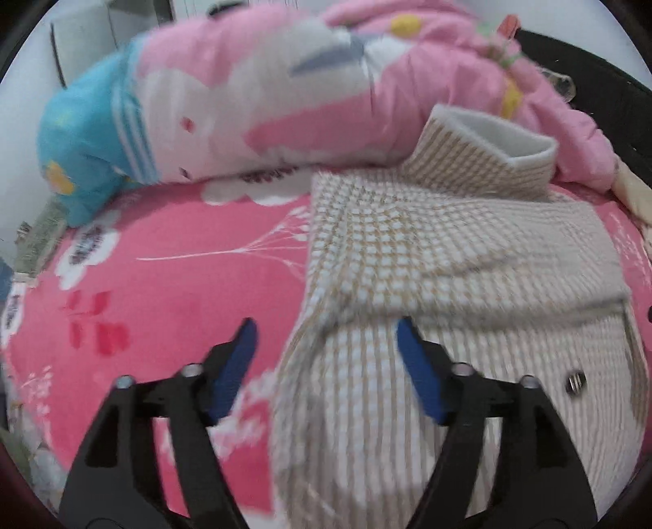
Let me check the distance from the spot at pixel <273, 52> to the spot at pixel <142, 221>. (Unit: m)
About 0.348 m.
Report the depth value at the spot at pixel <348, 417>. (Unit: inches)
The depth is 5.3 in.
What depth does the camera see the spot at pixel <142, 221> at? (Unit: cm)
35.1 cm or so.
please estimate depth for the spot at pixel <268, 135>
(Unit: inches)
Its depth is about 10.1 in.
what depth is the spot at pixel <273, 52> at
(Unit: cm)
It's 19.0 cm away.
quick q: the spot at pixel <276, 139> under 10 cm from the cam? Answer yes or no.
No.
